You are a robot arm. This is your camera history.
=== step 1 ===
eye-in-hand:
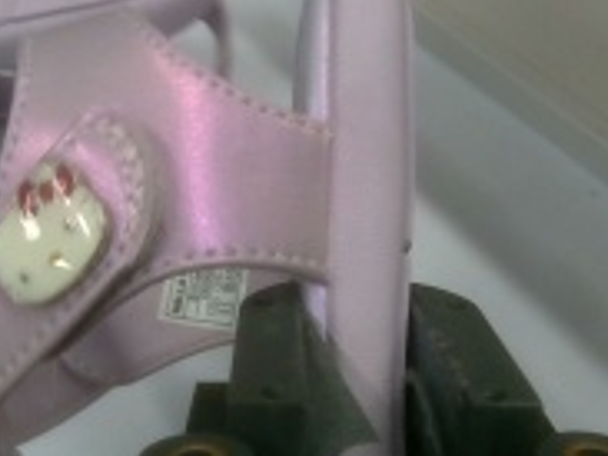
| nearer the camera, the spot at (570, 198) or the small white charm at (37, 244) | the small white charm at (37, 244) |
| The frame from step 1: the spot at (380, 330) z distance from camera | 99 millimeters |
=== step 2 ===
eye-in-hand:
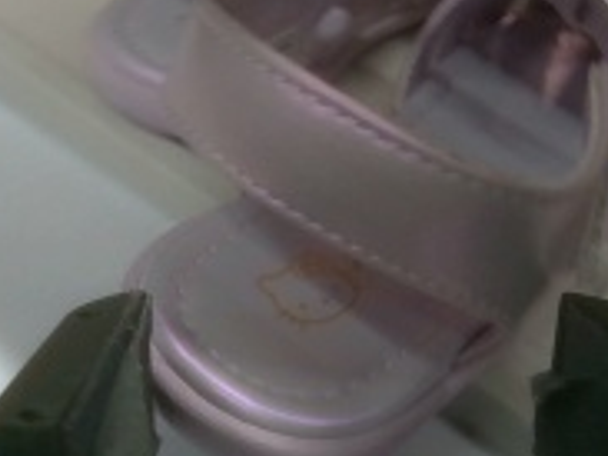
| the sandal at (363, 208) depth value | 106 millimeters |
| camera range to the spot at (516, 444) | 138 millimeters |
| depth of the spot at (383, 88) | 192 millimeters |
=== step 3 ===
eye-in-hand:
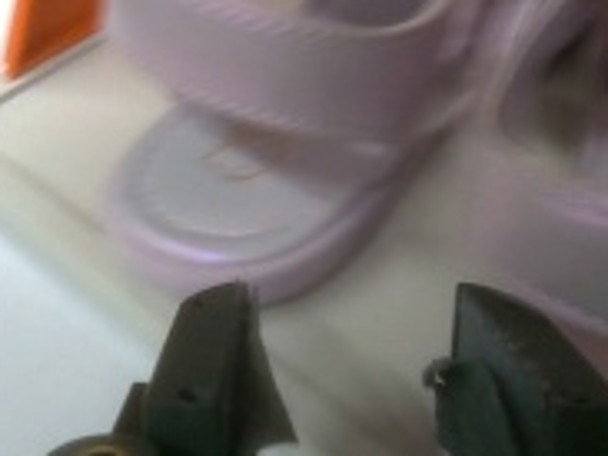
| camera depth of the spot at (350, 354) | 139 millimeters |
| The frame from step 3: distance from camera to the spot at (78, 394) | 144 millimeters |
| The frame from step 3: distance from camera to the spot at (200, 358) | 80 millimeters |
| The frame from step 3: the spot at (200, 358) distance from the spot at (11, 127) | 134 millimeters |
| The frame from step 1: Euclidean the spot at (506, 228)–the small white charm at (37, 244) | 158 millimeters |
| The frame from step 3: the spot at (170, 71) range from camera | 120 millimeters |
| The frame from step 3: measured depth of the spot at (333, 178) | 147 millimeters |
